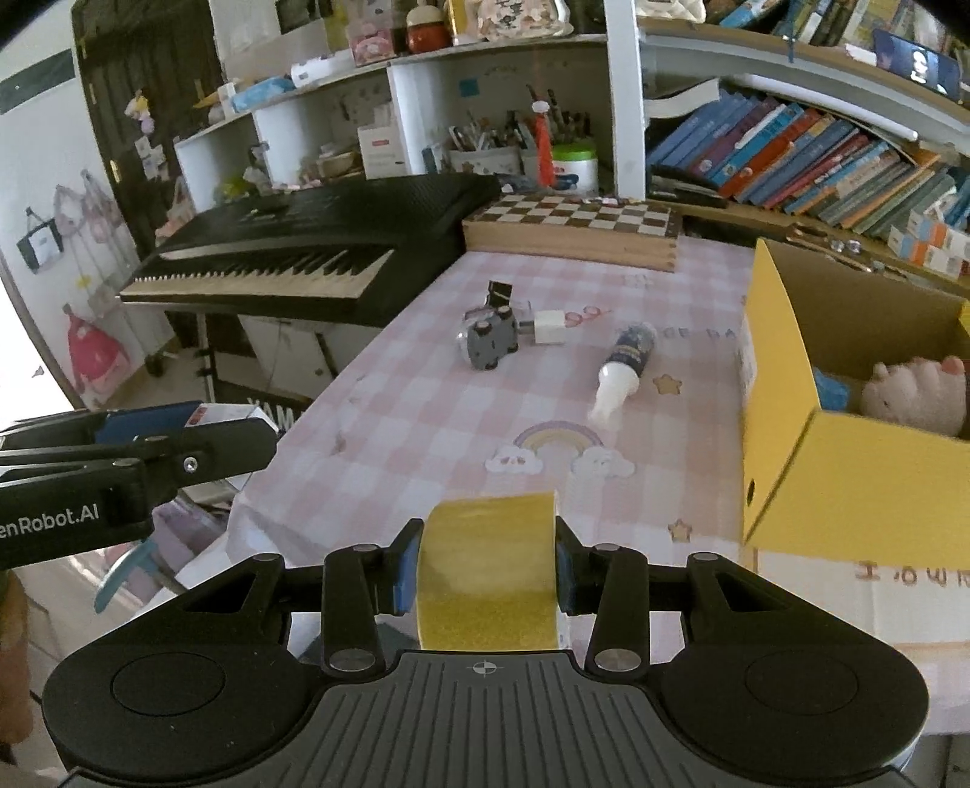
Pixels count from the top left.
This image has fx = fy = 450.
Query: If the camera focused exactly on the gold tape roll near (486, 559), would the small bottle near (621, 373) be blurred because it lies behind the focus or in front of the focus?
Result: Behind the focus
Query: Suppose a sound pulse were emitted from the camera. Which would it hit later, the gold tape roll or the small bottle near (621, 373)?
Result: The small bottle
